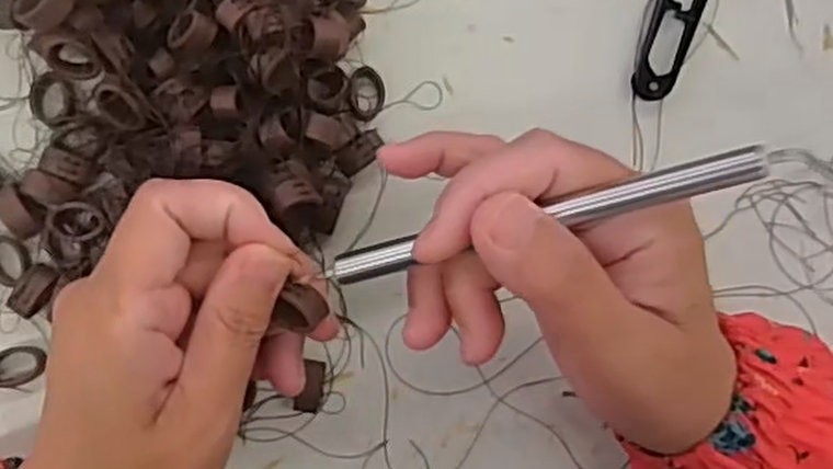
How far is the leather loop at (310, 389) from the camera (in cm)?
32.9
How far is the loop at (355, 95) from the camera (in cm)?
33.8
